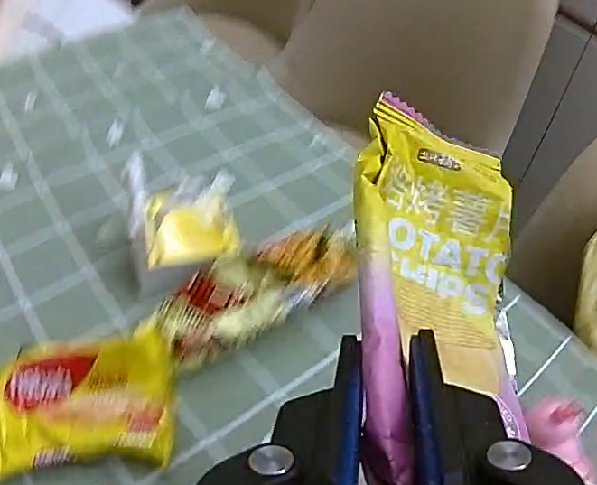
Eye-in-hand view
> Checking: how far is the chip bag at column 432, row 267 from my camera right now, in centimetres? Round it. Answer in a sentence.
In camera coordinates, the chip bag at column 432, row 267 has a depth of 14 cm.
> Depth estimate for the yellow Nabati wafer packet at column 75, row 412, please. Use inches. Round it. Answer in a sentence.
The yellow Nabati wafer packet at column 75, row 412 sits 11 in from the camera.
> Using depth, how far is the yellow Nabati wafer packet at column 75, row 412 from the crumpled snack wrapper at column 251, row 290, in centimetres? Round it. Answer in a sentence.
The yellow Nabati wafer packet at column 75, row 412 and the crumpled snack wrapper at column 251, row 290 sit about 13 cm from each other.
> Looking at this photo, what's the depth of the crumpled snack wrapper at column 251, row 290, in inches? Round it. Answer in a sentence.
Along the camera's viewing axis, the crumpled snack wrapper at column 251, row 290 is 13 in out.
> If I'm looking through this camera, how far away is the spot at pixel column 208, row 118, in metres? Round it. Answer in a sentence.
The distance between the lens and the spot at pixel column 208, row 118 is 0.47 m.
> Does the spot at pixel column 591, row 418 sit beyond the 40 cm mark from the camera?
no
